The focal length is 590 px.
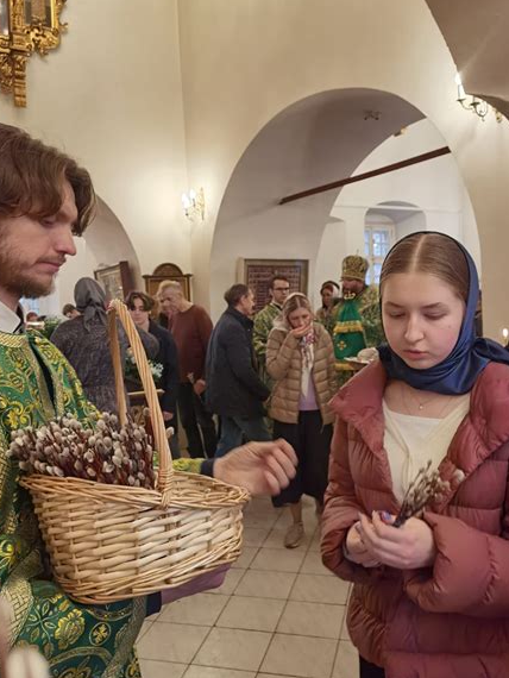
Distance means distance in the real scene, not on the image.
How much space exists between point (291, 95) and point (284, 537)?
3990 millimetres

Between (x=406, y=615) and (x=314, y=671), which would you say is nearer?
(x=406, y=615)

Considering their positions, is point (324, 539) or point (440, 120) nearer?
point (324, 539)

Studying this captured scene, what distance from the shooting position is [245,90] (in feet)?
21.1

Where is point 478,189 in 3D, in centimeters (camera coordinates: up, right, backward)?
(94, 141, -366)

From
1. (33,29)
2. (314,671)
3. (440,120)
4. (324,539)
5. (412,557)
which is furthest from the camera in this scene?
(33,29)

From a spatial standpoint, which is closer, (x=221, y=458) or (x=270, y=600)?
(x=221, y=458)

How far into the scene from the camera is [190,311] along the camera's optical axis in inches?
226

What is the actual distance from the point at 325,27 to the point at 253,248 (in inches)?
113

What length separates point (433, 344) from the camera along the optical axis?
47.7 inches

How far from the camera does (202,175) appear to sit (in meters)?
7.57

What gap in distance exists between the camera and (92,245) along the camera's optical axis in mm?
8509

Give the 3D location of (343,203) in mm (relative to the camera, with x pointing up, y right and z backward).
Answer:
(2774, 1821, -12041)

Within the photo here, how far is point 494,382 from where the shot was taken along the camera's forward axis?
1210 mm

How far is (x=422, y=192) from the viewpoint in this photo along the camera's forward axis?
506 inches

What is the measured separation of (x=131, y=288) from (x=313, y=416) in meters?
4.71

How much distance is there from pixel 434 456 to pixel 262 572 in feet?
8.38

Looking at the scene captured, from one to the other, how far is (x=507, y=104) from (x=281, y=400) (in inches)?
89.6

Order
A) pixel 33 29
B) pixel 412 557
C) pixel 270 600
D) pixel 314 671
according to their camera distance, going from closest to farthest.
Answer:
pixel 412 557 < pixel 314 671 < pixel 270 600 < pixel 33 29

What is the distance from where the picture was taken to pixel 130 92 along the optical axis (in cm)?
759

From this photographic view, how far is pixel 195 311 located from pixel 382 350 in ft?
14.4

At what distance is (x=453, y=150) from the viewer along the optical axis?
151 inches

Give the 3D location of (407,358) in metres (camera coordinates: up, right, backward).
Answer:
(-0.04, 0.33, -1.25)
